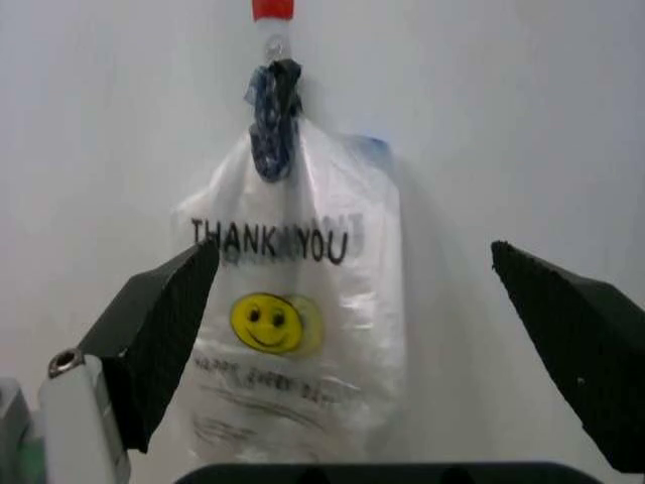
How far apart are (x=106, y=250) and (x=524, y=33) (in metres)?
0.64

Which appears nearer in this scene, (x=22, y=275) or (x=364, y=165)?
(x=364, y=165)

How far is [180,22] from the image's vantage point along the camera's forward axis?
475mm

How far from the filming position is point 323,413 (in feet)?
1.26

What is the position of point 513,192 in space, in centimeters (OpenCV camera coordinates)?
(24.2, -5.2, 40.5)

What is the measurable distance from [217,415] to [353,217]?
11.15 inches

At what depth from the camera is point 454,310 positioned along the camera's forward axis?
0.43 meters

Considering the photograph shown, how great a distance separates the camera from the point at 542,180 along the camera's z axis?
39.7 cm

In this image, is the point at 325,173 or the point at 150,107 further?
the point at 150,107

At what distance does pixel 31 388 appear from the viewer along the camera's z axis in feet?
1.93

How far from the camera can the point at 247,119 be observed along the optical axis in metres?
0.47

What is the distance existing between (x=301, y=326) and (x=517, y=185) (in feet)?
0.98

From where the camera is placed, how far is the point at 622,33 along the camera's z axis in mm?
370

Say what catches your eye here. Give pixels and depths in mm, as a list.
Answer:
- bag (293,303): 428 mm

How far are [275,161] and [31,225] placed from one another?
0.46 m

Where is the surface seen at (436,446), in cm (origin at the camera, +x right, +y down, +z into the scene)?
(16.1, 20.4, 44.7)

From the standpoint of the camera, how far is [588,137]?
38.4cm
